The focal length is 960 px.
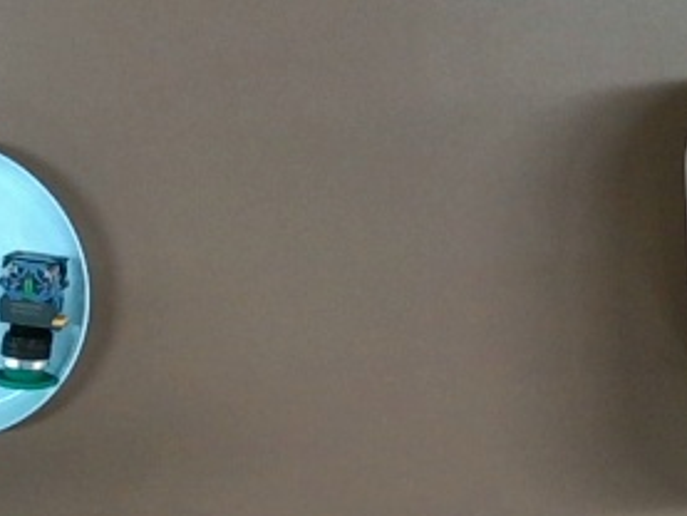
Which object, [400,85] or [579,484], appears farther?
[579,484]

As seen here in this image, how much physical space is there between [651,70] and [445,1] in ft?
0.404

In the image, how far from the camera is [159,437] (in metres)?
0.587

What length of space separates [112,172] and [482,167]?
21.6 centimetres

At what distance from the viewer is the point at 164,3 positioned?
0.545m

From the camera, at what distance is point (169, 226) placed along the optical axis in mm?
567

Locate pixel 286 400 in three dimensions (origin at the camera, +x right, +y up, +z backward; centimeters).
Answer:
(-3.6, -8.7, -58.5)

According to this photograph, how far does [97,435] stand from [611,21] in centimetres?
38.9

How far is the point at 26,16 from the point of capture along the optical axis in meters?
0.544

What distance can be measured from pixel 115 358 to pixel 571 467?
284 millimetres

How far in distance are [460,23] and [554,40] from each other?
5.4 centimetres

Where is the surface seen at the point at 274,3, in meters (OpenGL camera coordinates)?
(-0.040, 0.145, -0.547)

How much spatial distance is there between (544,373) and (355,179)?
0.530 ft

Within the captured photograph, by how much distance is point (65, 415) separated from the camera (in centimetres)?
58.3

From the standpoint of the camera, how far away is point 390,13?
1.805 ft

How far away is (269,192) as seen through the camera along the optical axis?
1.853 feet

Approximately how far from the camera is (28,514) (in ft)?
1.946

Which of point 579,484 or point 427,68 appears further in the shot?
point 579,484

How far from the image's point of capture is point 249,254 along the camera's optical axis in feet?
1.871

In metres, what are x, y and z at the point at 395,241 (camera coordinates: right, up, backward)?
(0.029, 0.010, -0.571)
